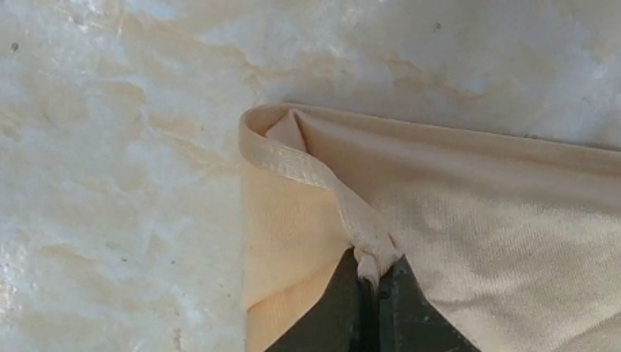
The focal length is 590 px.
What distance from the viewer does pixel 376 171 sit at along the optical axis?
0.176 m

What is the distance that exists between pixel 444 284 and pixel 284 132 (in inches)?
2.81

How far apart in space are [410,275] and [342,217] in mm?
40

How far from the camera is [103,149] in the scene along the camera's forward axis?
19.9 cm

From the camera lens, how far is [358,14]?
0.164 m

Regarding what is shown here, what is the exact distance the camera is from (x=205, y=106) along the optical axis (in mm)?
186

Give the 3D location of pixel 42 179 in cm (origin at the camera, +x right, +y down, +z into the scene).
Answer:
(-9.0, 0.1, 21.0)

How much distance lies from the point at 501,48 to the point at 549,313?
0.289ft

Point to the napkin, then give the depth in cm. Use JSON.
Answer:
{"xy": [552, 257], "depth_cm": 17.3}

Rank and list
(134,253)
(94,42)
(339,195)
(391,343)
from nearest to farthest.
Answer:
(391,343) < (339,195) < (94,42) < (134,253)

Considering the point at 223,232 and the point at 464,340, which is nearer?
the point at 464,340

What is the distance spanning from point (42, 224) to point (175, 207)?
0.169 ft

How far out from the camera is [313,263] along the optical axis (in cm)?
18.4

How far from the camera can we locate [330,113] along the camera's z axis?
176 mm

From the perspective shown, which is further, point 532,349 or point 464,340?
point 532,349

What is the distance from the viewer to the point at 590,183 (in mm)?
164

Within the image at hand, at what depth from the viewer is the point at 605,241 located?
166 mm

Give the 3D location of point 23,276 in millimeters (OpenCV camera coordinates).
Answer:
(-106, 38, 229)
